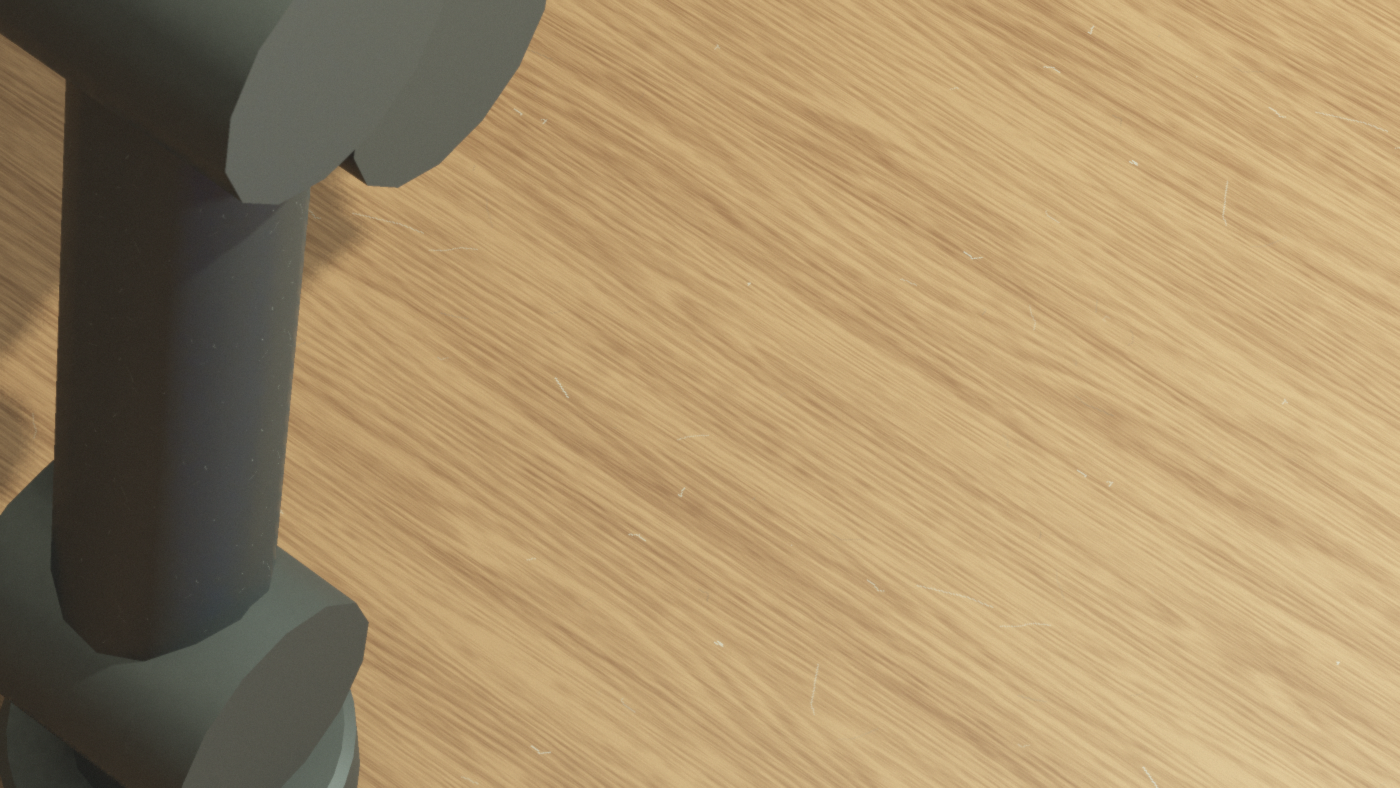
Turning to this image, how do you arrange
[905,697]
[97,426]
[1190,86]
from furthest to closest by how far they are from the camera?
[1190,86] > [905,697] > [97,426]

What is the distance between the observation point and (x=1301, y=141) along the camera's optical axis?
1781 mm

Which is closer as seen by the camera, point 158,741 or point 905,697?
point 158,741

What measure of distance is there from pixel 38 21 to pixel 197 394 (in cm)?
15.7

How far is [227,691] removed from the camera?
1479 mm

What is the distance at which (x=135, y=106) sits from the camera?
49.84 inches

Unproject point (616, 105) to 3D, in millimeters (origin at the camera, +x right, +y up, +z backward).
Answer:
(-33, 114, -1785)

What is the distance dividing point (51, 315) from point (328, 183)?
0.121m

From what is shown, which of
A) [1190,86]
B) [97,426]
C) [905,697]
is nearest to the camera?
[97,426]

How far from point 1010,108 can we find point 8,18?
599 millimetres

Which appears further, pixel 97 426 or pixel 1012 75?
pixel 1012 75

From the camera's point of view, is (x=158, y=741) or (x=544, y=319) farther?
(x=544, y=319)

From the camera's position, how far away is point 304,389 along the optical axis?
171.4 centimetres

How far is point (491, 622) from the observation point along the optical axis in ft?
5.454

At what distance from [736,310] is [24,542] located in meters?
0.341

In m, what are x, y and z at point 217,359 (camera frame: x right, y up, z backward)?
(-0.147, 0.011, -1.373)

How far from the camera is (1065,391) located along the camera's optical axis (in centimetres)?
171.8

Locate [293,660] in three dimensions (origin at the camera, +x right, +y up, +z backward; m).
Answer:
(-0.136, -0.089, -1.506)

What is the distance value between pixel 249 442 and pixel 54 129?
394 millimetres

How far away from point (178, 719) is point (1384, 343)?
51.8 cm

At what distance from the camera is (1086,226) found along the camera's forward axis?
175.8cm

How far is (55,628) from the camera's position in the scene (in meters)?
1.500

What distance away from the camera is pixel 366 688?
1647 mm
